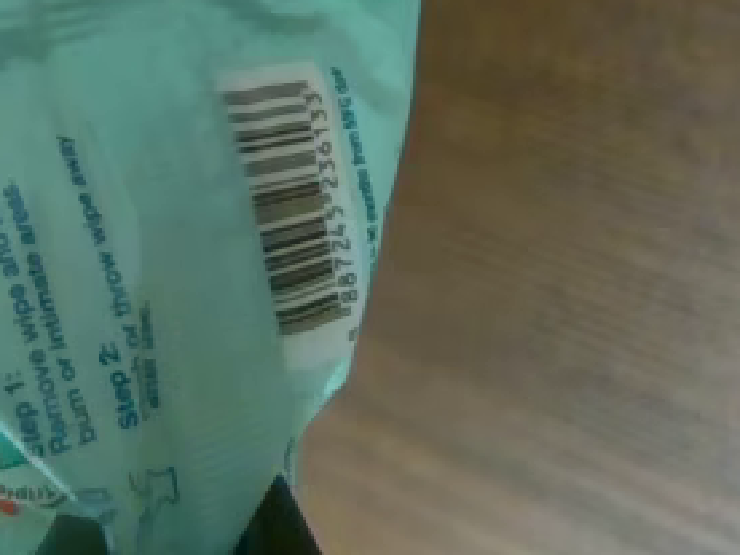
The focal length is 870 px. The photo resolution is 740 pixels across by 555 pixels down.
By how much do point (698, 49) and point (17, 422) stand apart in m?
0.084

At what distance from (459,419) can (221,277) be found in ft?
0.249

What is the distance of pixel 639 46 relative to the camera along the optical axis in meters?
0.107

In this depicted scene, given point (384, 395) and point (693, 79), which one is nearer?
point (693, 79)

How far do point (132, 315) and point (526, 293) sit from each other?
69 mm

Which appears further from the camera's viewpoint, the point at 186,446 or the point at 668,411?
the point at 668,411

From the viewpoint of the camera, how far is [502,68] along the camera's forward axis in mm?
112

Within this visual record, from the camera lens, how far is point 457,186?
12.4cm

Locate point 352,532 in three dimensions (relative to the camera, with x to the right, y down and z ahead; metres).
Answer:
(-0.004, 0.048, 0.175)

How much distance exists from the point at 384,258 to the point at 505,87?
3.3 centimetres

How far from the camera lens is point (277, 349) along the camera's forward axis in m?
0.086

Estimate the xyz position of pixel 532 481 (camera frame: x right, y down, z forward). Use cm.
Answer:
(2.5, 3.2, 15.3)

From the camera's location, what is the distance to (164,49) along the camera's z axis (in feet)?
0.265

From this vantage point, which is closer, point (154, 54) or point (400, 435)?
point (154, 54)

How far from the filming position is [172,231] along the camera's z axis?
8.0 centimetres

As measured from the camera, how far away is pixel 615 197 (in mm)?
119

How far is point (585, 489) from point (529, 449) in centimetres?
1.0

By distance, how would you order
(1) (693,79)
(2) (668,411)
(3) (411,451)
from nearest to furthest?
1. (1) (693,79)
2. (2) (668,411)
3. (3) (411,451)

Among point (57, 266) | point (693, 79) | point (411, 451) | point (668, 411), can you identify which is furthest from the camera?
point (411, 451)

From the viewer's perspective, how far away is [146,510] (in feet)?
0.256

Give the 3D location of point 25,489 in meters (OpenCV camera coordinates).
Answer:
(-0.033, 0.021, 0.081)

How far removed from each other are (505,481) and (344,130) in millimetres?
84

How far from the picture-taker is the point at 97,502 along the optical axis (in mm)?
76
